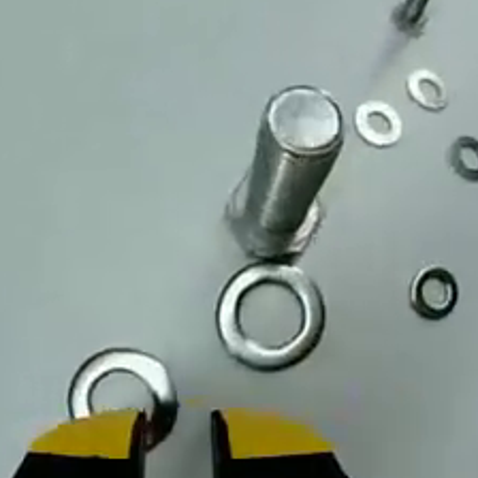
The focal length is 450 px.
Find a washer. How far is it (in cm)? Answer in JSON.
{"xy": [263, 357], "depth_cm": 14.0}
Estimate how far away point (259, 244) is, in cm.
14.6
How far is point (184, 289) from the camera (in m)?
0.151
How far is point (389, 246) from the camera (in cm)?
14.9
